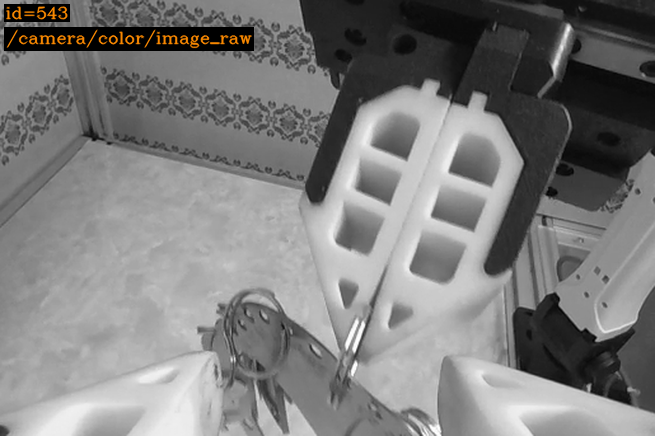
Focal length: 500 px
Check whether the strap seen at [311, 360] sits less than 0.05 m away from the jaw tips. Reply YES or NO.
YES
